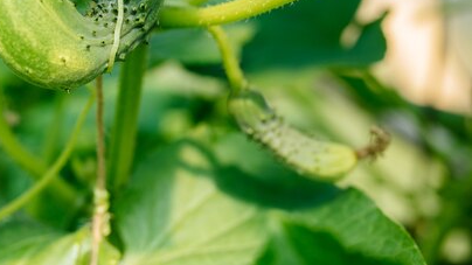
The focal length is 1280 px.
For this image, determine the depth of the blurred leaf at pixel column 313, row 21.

30.8 in

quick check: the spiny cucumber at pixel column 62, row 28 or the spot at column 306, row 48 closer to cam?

the spiny cucumber at pixel column 62, row 28

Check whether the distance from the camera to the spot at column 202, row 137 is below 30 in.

yep

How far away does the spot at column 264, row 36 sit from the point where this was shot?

30.4 in

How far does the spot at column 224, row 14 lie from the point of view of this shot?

21.1 in

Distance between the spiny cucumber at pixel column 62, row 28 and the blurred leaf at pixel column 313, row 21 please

13.1 in

